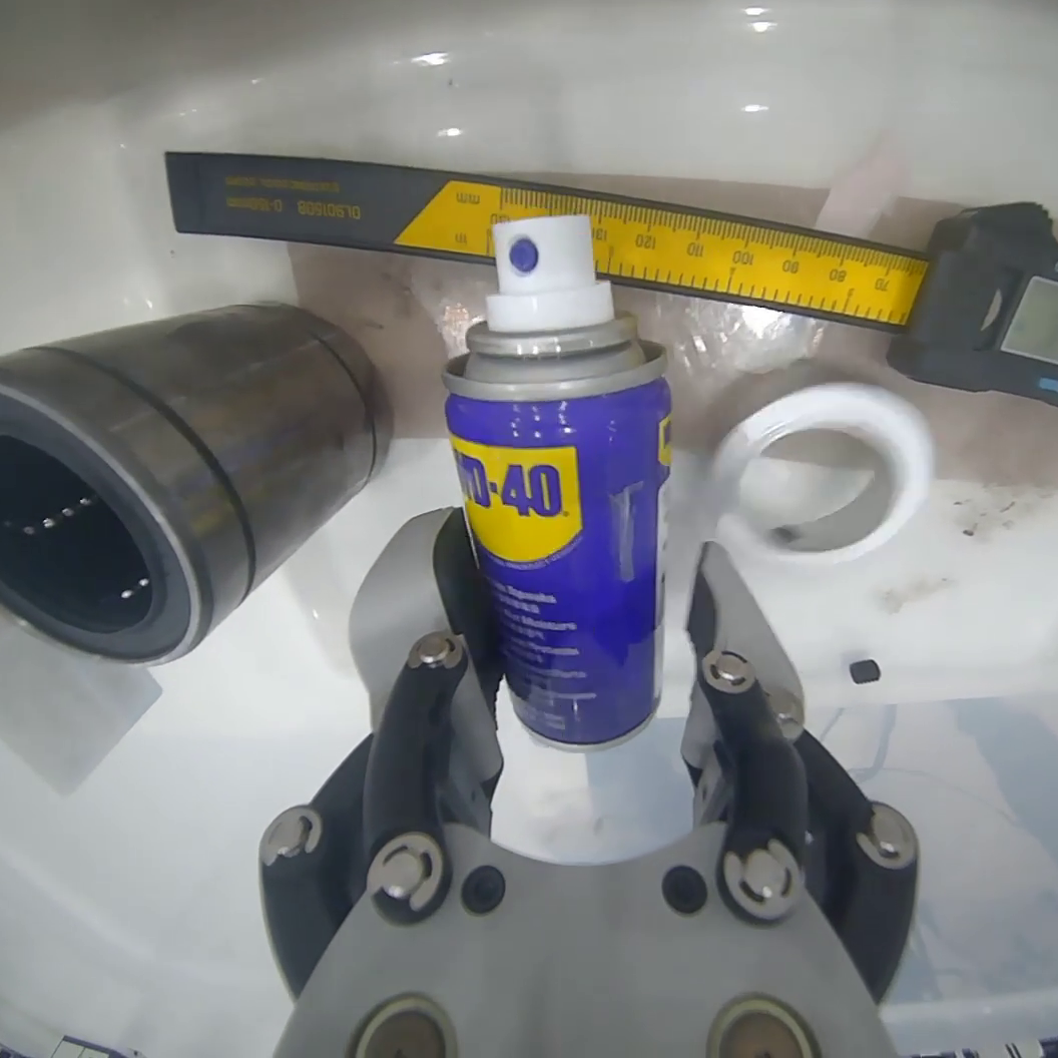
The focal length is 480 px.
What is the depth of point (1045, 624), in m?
0.151
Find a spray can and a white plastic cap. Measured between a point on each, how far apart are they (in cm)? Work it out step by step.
Spray can: pixel (559, 402), depth: about 7.6 cm
White plastic cap: pixel (550, 288), depth: about 7.5 cm
Gap in the image plane: about 1.8 cm
Depth gap = 7.6 - 7.5 = 0.1 cm
Straight-line distance = sqrt(gap in the image plane^2 + depth gap^2) = sqrt(1.8^2 + 0.1^2) = 1.8 cm
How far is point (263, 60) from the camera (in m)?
0.087
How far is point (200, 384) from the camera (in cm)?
7.2
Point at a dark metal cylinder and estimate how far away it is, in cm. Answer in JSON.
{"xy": [136, 475], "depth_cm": 5.9}
